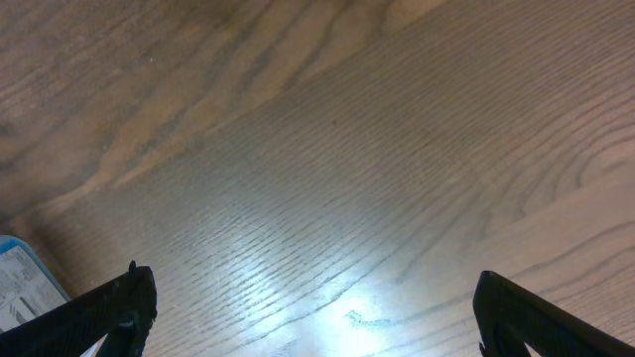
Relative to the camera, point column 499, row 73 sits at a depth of 0.230 m.
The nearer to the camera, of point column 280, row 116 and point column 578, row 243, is point column 280, row 116.
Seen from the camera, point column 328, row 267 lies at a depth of 0.252 m.
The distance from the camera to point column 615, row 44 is 0.231 m.
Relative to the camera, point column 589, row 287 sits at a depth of 0.271 m.
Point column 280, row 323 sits 0.260 m from the camera.
